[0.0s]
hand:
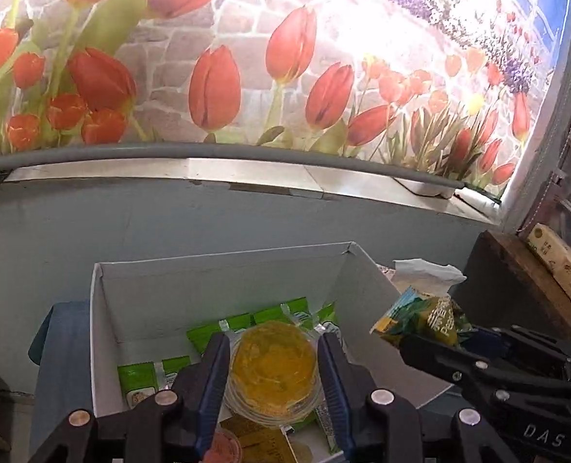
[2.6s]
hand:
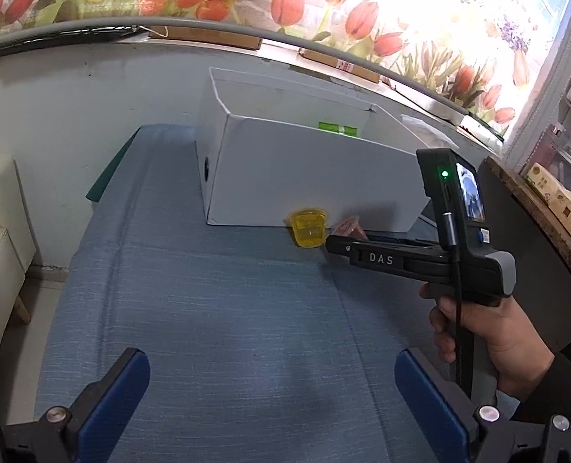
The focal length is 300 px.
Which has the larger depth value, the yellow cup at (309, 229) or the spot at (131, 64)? the spot at (131, 64)
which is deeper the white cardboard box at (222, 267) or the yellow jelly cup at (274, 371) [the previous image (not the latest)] the white cardboard box
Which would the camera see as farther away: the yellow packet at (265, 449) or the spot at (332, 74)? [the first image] the spot at (332, 74)
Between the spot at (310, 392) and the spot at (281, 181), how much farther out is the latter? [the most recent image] around 0.085 meters
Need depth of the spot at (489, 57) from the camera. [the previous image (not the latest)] around 0.377 meters
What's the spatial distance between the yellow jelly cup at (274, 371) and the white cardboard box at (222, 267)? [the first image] around 0.186 meters
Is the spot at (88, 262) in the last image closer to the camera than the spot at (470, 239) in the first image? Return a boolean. true
